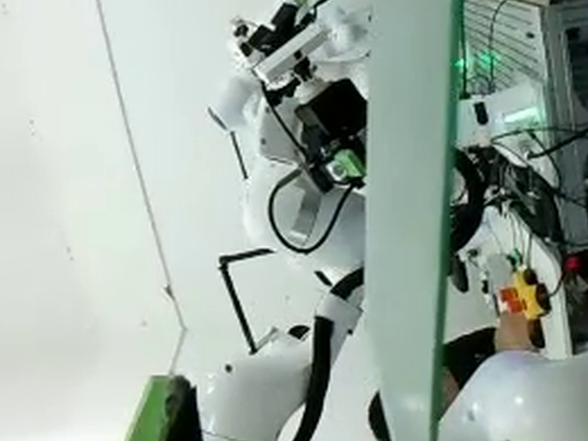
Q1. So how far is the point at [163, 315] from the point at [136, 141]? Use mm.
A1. Straight line: 1225 mm.

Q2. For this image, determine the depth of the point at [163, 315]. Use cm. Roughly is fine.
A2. Somewhere near 545 cm.

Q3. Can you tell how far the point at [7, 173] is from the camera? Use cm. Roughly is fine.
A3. Depth: 499 cm.

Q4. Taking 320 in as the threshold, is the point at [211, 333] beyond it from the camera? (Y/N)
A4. N.

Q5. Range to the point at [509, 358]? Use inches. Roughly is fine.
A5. About 32 in from the camera.

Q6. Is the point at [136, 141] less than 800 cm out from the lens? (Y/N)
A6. Y.

